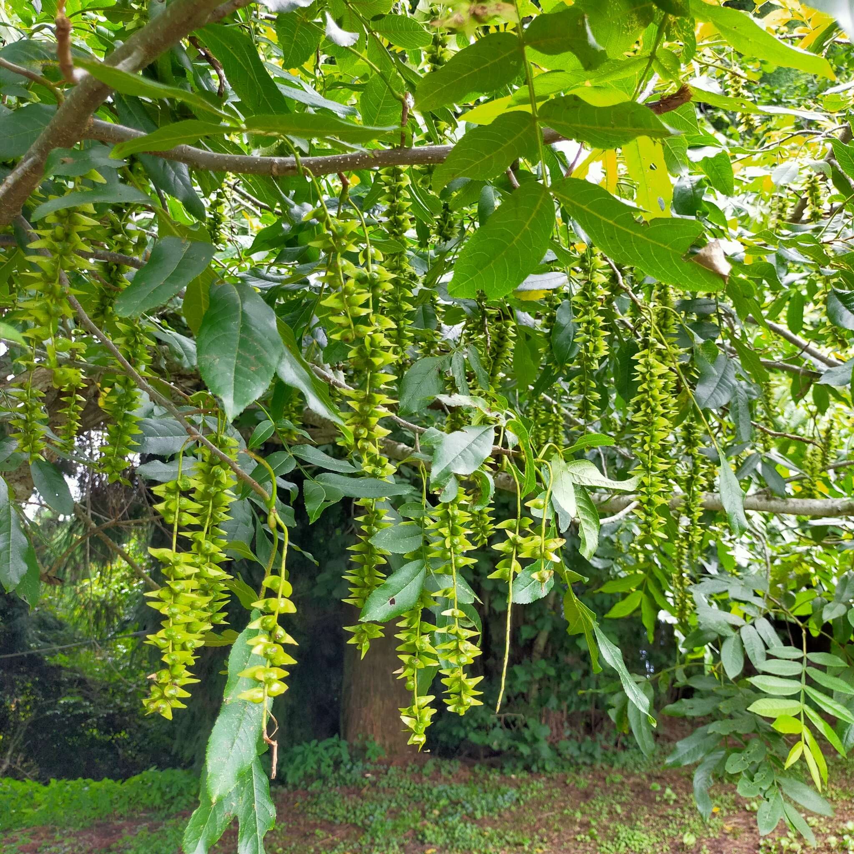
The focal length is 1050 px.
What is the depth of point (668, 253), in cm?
83.7
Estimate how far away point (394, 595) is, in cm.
91.6
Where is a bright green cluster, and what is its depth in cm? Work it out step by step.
Pixel: (363, 404)
Edges: (346, 226), (366, 650)
Size in pixels = sqrt((366 - 346)^2 + (650 - 226)^2) = 424 px
True size ≈ 33.8 cm
Distance from the camera = focal length * true size / size in pixels = 1050 * 33.8 / 424 = 83.7 cm
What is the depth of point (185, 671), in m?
0.81
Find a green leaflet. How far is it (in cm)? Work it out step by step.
Pixel: (234, 725)
Edges: (215, 804), (254, 611)
Size in pixels = sqrt((254 - 215)^2 + (804 - 611)^2) = 197 px
True size ≈ 13.9 cm
Distance from the camera = focal length * true size / size in pixels = 1050 * 13.9 / 197 = 74.1 cm
